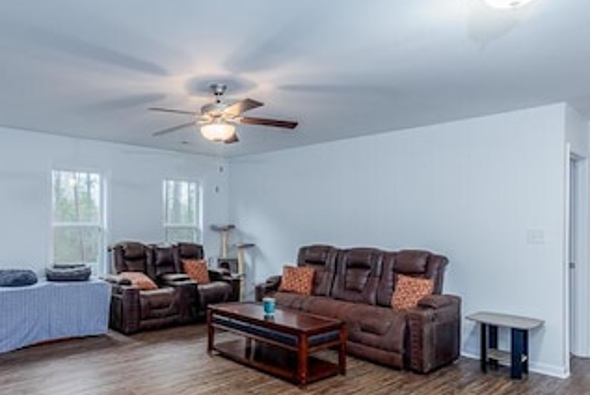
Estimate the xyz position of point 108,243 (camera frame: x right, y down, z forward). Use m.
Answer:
(-2.65, 0.64, 6.35)

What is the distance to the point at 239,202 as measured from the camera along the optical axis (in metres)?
8.09

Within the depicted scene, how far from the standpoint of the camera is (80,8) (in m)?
2.39

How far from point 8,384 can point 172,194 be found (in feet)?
13.8

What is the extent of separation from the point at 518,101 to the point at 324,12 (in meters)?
2.94

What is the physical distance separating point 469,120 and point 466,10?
2982 mm

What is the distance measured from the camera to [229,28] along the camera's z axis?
2.80 metres

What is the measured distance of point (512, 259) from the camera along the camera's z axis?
536cm

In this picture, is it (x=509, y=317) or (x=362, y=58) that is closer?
(x=362, y=58)

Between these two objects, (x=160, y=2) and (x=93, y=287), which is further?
(x=93, y=287)

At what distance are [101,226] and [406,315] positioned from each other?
13.4 feet

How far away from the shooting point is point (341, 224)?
22.0ft

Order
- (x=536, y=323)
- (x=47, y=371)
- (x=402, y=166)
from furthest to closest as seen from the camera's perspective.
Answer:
(x=402, y=166)
(x=536, y=323)
(x=47, y=371)

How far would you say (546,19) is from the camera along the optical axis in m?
3.04

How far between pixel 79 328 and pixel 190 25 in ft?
12.9

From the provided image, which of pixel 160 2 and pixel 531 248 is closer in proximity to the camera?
pixel 160 2

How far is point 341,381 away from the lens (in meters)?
4.27

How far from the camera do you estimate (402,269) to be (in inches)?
219

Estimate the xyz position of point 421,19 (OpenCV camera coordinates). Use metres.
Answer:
(0.64, -0.96, 2.90)

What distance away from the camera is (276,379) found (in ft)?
13.7

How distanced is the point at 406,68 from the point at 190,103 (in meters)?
1.85

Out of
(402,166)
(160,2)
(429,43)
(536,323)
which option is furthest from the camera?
(402,166)

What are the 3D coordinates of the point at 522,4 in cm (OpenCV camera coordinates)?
(105, -93, 270)
